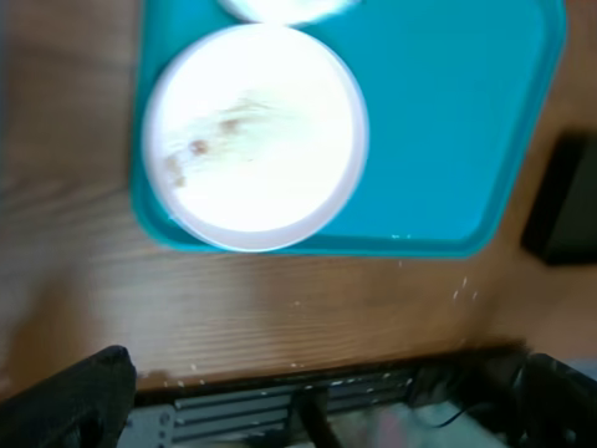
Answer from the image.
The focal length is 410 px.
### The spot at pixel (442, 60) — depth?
388 mm

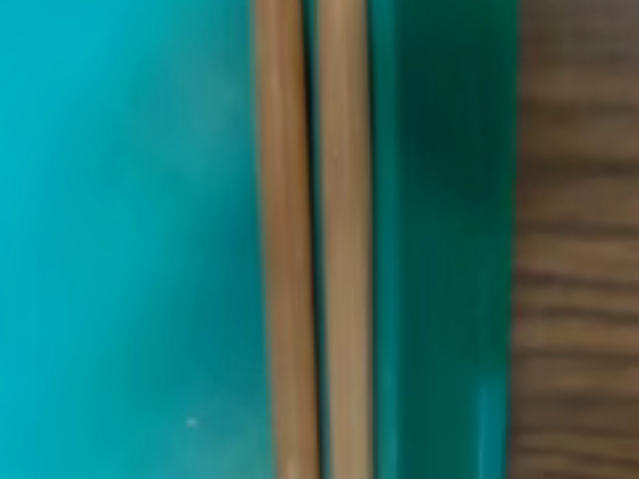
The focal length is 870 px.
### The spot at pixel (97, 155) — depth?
129 mm

